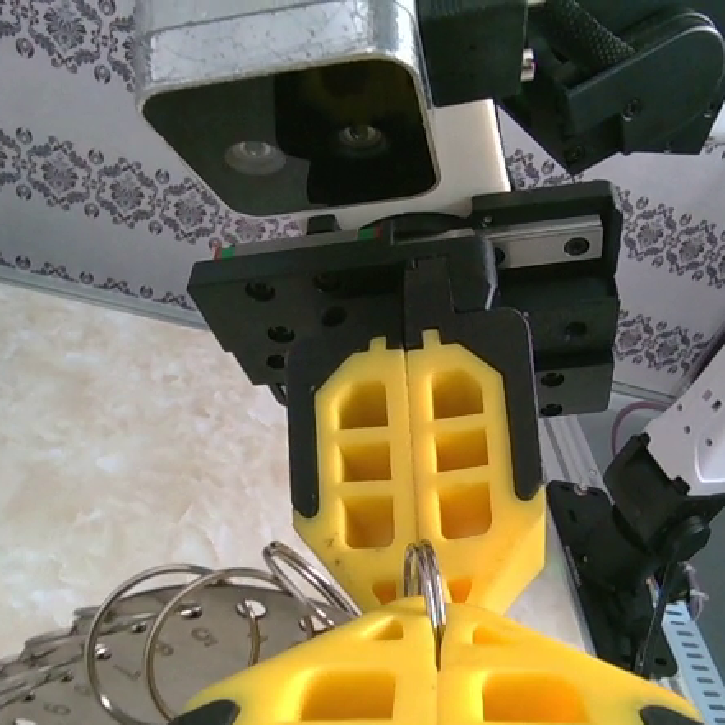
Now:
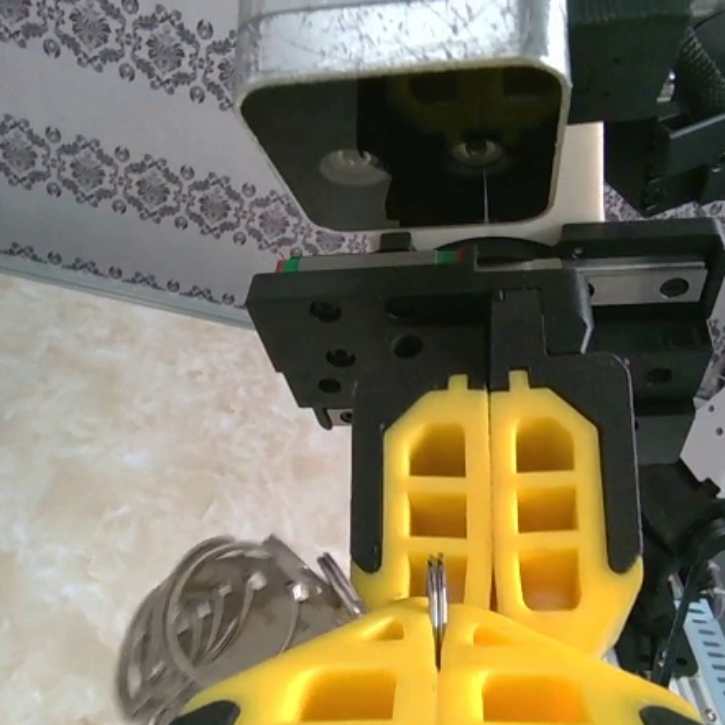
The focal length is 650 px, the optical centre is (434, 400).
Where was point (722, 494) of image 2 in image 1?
[693, 491]
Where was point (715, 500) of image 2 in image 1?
[687, 498]
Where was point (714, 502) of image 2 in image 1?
[685, 500]
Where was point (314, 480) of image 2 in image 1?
hidden
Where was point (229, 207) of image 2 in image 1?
[205, 213]
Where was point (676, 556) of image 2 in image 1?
[653, 555]
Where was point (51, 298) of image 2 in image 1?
[21, 301]
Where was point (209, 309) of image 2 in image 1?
[183, 315]
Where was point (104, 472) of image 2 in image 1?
[76, 476]
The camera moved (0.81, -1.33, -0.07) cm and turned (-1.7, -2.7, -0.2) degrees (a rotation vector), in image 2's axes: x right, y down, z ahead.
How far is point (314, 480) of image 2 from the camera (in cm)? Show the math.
In image 1: hidden, so can't triangulate
Depth ≈ 53.8 cm
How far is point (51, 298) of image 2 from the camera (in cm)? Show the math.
In image 1: (21, 301)
Lens distortion: small
With the camera's turn undone = (21, 301) rotated by (1.7, 2.7, 0.2) degrees = (61, 283)
Shift in y = 283 - 298 = -15 px
Pixels from centre = 283 - 400 = -117 px
Depth = (focal length × move down - pixels from centre × move ahead) / shift = (650 × (-1.33) - (-117) × (-0.07)) / (-15) = (-864.5 - 8.19) / (-15) = -872.69 / (-15) = 58.2 cm
